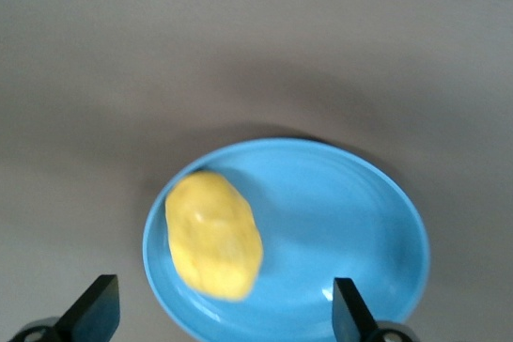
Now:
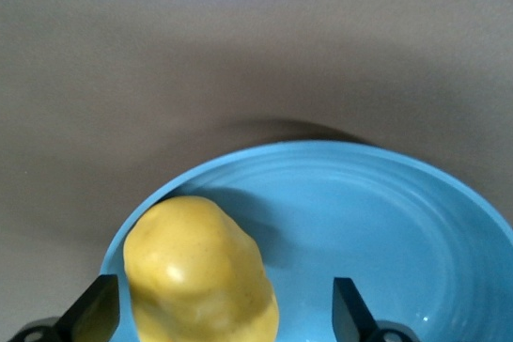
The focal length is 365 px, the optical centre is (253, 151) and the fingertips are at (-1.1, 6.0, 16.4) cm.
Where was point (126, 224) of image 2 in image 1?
[167, 186]
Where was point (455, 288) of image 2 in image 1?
[382, 247]
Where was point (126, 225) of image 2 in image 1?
[167, 186]
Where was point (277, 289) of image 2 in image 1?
[262, 235]
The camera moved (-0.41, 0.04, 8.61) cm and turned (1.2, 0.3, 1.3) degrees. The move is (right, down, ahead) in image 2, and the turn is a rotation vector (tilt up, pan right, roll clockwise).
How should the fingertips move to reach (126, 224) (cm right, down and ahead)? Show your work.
Match in image 1: (167, 186)
Lens distortion: small
With the camera's turn undone = (167, 186) rotated by (-1.2, -0.3, -1.3) degrees = (166, 196)
Disparity in x = 166 − 126 = 40 px
Pixels from centre = 166 − 253 = -87 px
Depth = (focal length × move right − pixels from centre × move ahead) / disparity = (365 × (-0.41) − (-87) × 8.61) / 40 = (-149.65 − (-749.07)) / 40 = 599.42 / 40 = 15.0 cm
Right of the camera = (x − centre x) × depth / focal length = (126 − 253) × 15.0 / 365 = -5.2 cm
Down from the camera = (y − centre y) × depth / focal length = (224 − 151) × 15.0 / 365 = 3.0 cm
From the fingertips = (right, down, depth) − fingertips = (-5.2, 3.0, 15.0) − (-1.1, 6.0, 16.4) = (-4.1, -3.0, -1.4) cm
Is that point where the fingertips would close? no
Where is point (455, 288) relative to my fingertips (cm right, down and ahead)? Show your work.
Match in image 1: (382, 247)
Lens distortion: small
With the camera's turn undone = (382, 247) rotated by (-1.2, -0.3, -1.3) degrees = (383, 252)
Disparity in x = 383 − 455 = -72 px
Pixels from centre = 383 − 253 = 130 px
Depth = (focal length × move right − pixels from centre × move ahead) / disparity = (365 × (-0.41) − 130 × 8.61) / (-72) = (-149.65 − 1119.3) / (-72) = -1268.95 / (-72) = 17.6 cm
Right of the camera ≈ 9.9 cm
Down from the camera ≈ 6.7 cm
From the fingertips = (right, down, depth) − fingertips = (9.9, 6.7, 17.6) − (-1.1, 6.0, 16.4) = (11.0, 0.7, 1.2) cm
Is that point where the fingertips would close? no
